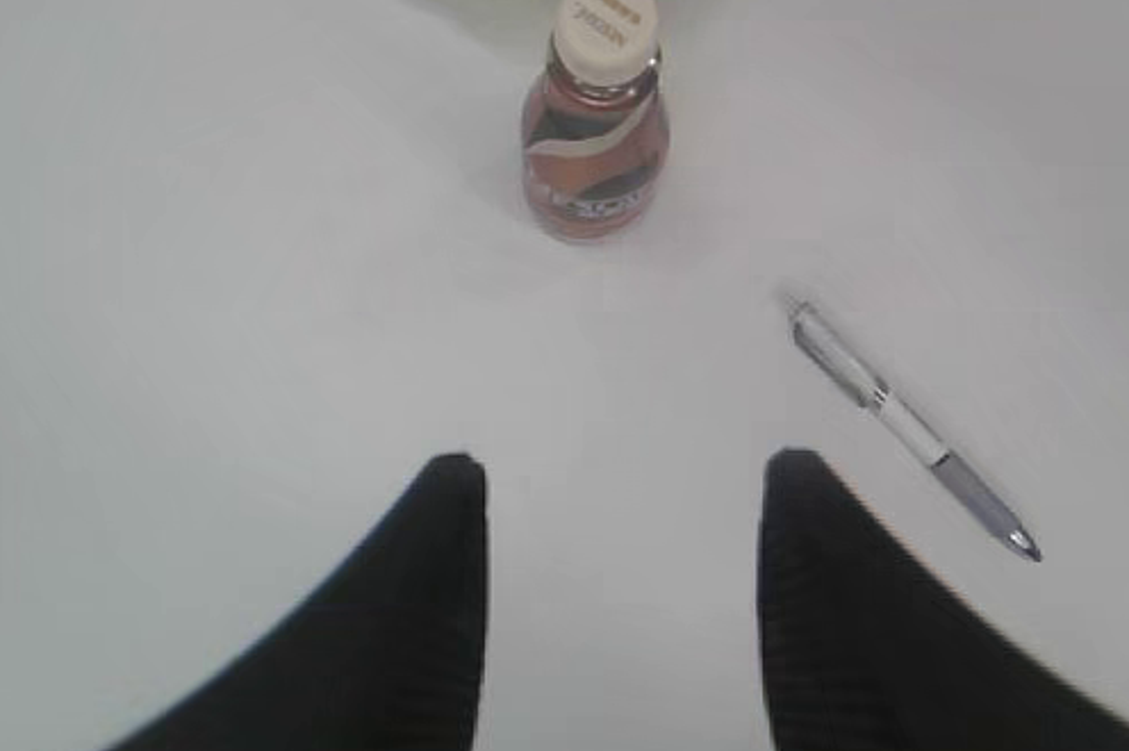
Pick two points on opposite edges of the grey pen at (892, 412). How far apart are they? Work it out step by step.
Actual span ≈ 14.2 cm
Opposite edges: (787, 308), (1039, 559)
Span in the image = √((1039 - 787)² + (559 - 308)²) = 356 px
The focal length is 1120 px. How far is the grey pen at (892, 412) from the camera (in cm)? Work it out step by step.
Depth = focal length · actual span / span in the image = 1120 · 14.2 / 356 = 44.7 cm
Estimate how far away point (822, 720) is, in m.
0.093
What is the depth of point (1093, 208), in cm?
50.2
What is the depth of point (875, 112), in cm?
50.9
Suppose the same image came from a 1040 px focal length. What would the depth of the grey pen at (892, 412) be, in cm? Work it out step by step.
Depth = focal length · actual span / span in the image = 1040 · 14.2 / 356 = 41.5 cm
